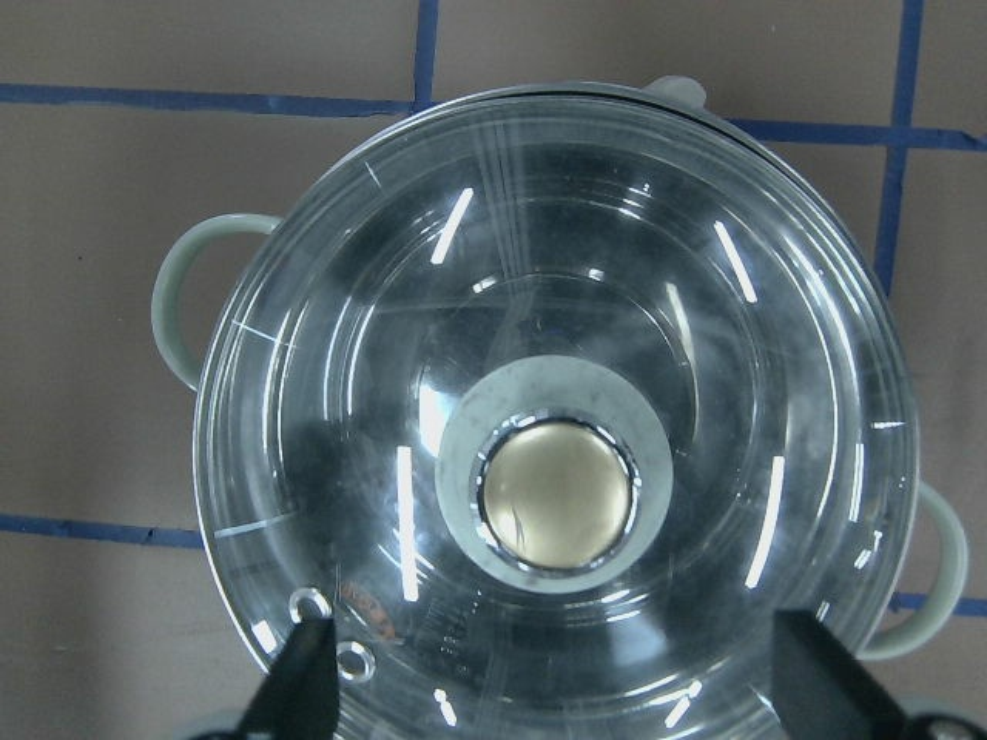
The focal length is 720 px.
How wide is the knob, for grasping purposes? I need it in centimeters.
My estimate is 6.8 cm.
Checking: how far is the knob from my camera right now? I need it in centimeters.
About 18.4 cm.
